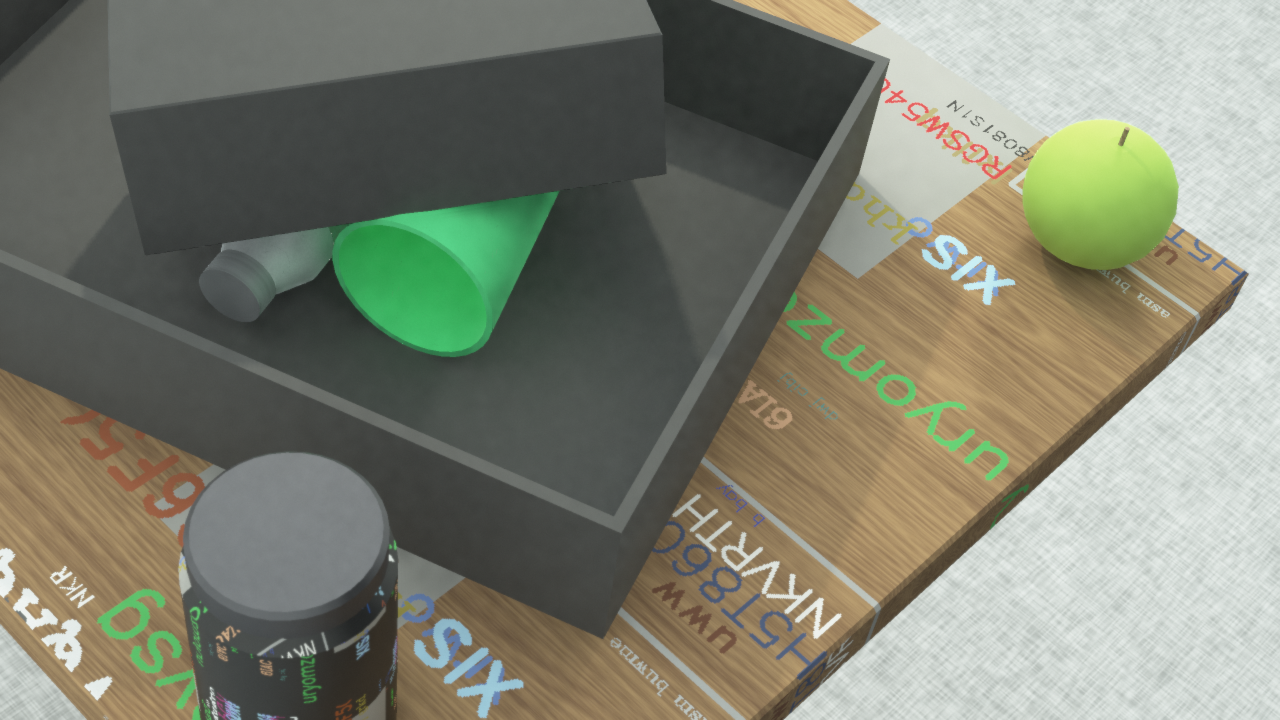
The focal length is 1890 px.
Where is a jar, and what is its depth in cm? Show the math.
Position in the image: (291, 593)
Endpoints: (180, 585), (397, 585)
Size in pixels = 397 - 180 = 217 px
Real size ≈ 7.0 cm
Distance from the camera = focal length * real size / size in pixels = 1890 * 7.0 / 217 = 61.0 cm
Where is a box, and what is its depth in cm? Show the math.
Position in the image: (372, 108)
Endpoints: (113, 127), (664, 117)
Size in pixels = sqrt((664 - 113)^2 + (127 - 117)^2) = 551 px
Real size ≈ 21.8 cm
Distance from the camera = focal length * real size / size in pixels = 1890 * 21.8 / 551 = 74.8 cm
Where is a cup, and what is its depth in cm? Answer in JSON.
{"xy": [430, 280], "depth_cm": 84.6}
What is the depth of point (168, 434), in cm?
78.3
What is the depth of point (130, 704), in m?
0.71
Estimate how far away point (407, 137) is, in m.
0.76
